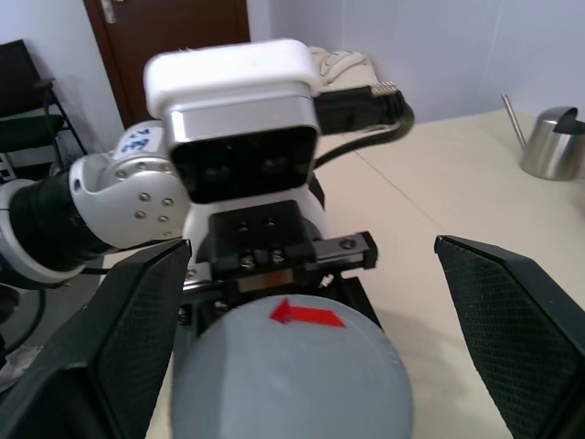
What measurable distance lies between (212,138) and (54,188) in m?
0.152

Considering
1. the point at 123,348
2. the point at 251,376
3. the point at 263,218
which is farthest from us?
the point at 263,218

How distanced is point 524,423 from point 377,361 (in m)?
0.030

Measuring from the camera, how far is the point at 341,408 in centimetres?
7.6

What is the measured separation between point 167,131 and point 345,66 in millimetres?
1241

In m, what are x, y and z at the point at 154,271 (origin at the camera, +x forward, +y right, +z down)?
(0.076, -0.028, 0.011)

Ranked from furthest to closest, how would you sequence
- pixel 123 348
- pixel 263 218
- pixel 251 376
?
pixel 263 218 > pixel 251 376 > pixel 123 348

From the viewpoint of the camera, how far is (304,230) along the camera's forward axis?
0.131m

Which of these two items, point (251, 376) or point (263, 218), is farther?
point (263, 218)

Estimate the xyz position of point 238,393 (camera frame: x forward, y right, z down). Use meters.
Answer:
(0.079, -0.010, 0.039)

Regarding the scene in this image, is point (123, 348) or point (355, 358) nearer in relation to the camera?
point (123, 348)

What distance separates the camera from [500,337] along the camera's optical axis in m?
0.073

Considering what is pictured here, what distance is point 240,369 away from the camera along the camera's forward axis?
0.275ft

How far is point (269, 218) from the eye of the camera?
5.29 inches

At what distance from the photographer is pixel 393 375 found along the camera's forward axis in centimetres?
8.4

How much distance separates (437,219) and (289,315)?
1.357 feet

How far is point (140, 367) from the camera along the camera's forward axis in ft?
0.216

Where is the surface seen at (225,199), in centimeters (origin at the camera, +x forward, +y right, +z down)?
(12.9, -2.1, -0.7)

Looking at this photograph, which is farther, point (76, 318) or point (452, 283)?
point (452, 283)

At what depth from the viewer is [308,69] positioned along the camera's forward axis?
10.3 centimetres

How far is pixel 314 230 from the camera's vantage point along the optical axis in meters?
0.149

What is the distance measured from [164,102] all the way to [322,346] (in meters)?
0.076
